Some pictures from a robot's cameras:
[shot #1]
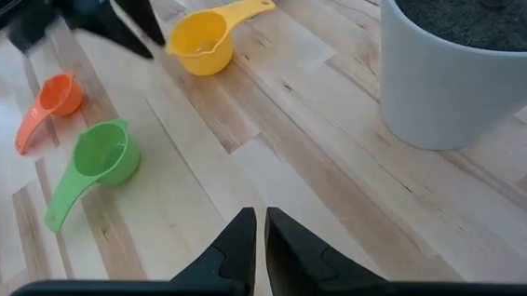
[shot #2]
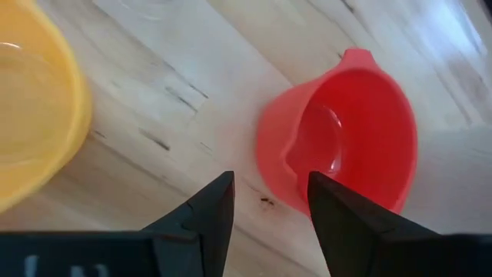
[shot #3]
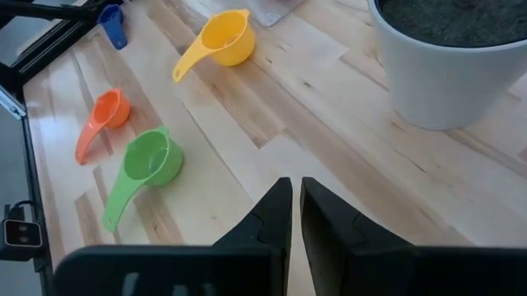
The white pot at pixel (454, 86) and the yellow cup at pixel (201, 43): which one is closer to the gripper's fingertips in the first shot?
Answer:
The white pot.
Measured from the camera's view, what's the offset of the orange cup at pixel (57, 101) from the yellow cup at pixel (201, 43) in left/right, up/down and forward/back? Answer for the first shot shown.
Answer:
20.4 centimetres to the left / 7.0 centimetres down / 2.4 centimetres forward.
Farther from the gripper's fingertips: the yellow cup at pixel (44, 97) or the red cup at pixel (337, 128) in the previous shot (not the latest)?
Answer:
The yellow cup.
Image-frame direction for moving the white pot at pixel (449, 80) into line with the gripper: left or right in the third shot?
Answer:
Left.
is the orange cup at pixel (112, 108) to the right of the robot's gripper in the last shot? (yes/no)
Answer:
No.
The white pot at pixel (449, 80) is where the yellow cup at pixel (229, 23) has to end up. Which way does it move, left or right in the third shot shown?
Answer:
Right.
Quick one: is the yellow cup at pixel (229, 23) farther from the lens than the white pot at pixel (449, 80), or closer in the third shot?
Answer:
Farther.
